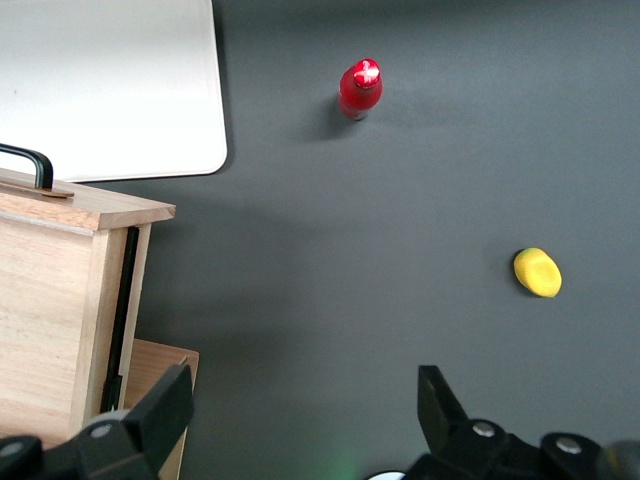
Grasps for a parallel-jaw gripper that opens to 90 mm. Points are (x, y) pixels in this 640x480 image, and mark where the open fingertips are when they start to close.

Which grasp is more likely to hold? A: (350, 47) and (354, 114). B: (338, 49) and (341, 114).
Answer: A

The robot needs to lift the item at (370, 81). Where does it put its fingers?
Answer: [[334, 87], [394, 82]]

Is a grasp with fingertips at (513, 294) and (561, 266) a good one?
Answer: Yes

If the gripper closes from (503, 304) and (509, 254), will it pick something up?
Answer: No

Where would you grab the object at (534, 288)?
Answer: [[521, 295], [539, 241]]

